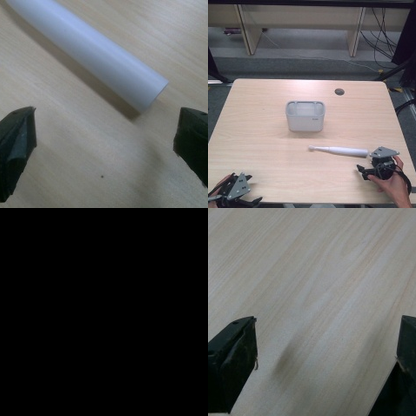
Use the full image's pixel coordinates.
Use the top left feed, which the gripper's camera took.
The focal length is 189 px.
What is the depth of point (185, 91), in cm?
14.1
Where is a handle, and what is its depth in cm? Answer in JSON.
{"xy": [108, 65], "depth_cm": 12.0}
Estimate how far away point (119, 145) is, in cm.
12.1
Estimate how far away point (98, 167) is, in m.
0.114
